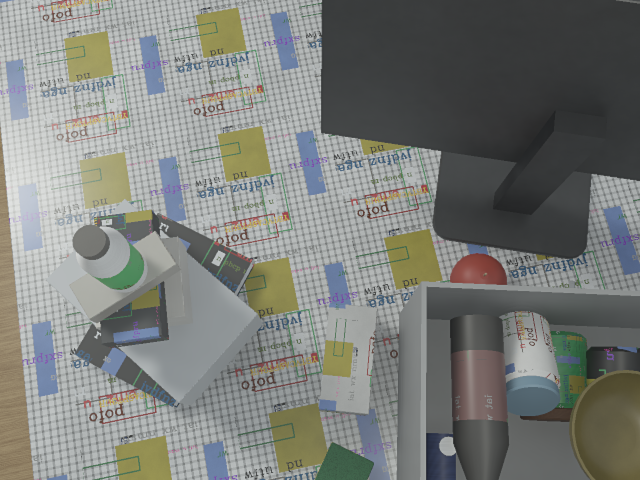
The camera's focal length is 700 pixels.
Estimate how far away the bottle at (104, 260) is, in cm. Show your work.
Physical size ≈ 4.5 cm
Endpoints: (91, 274), (126, 240)
Apparent size = sqrt((126 - 91)^2 + (274 - 240)^2) = 49 px
Distance from the camera = focal length * physical size / apparent size = 700 * 4.5 / 49 = 64.3 cm
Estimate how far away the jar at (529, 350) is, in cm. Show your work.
Physical size ≈ 12.0 cm
Endpoints: (526, 311), (535, 415)
Apparent size = sqrt((535 - 526)^2 + (415 - 311)^2) = 104 px
Distance from the camera = focal length * physical size / apparent size = 700 * 12.0 / 104 = 80.8 cm
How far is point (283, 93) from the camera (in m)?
1.06
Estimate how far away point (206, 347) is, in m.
0.84
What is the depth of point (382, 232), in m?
1.00
